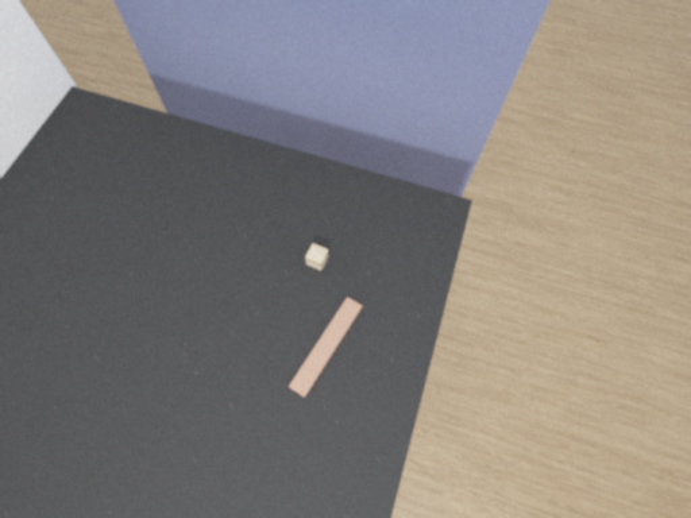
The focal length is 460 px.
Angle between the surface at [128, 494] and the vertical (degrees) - 90°
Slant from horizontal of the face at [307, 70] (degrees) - 90°
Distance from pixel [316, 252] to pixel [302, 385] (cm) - 25.4cm
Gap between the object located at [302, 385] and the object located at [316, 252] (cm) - 7.9cm
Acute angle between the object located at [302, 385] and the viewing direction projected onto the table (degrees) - 30°
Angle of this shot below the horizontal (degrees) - 66°
